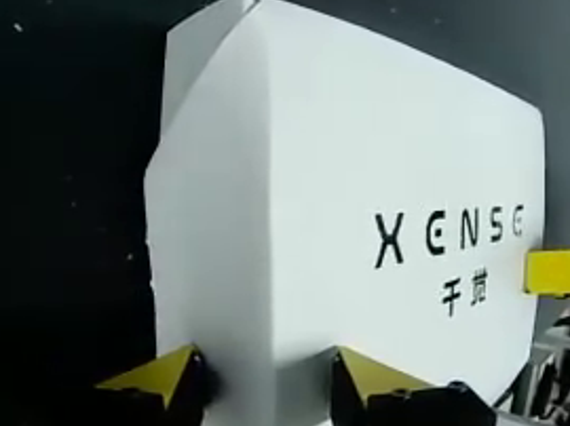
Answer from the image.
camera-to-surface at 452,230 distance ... 6 in.
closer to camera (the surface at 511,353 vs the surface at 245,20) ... The surface at 245,20.
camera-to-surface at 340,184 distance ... 4 in.
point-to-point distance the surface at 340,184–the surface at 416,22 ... 5 in.
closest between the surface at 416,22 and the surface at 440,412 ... The surface at 440,412.
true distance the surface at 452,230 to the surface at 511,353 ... 5 in.
